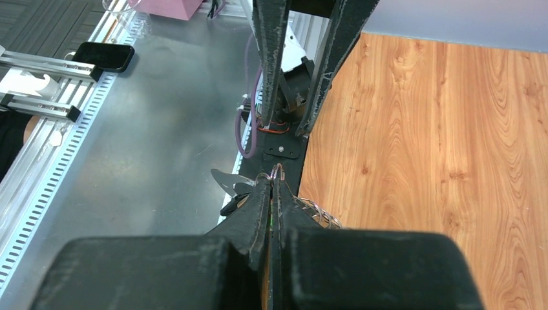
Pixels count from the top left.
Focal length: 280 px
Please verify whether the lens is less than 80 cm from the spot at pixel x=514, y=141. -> Yes
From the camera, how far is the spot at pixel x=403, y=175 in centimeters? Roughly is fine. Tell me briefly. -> Roughly 52 cm from the viewpoint.
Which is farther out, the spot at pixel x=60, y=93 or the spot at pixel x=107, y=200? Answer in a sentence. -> The spot at pixel x=60, y=93, it's more distant.
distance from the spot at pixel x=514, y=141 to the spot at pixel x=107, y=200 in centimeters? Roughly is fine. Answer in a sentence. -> They're about 79 cm apart.
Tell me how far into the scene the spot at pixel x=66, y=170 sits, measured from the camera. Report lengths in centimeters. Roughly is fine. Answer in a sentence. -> The depth is 57 cm.
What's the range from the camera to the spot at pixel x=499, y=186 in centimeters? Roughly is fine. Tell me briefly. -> Looks like 50 cm.
